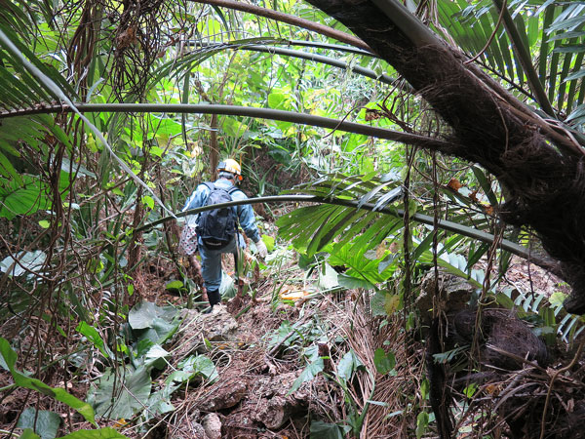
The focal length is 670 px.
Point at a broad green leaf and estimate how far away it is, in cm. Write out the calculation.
Pixel: (121, 393)
Opposite edges: (93, 406), (149, 379)
Size in pixels = √((149 - 93)² + (406 - 379)²) = 62 px
Real size ≈ 45.1 cm
Depth = focal length · real size / size in pixels = 670 · 45.1 / 62 = 487.4 cm
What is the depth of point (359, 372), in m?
4.792
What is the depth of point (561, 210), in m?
3.185
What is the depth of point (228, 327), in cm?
558.5
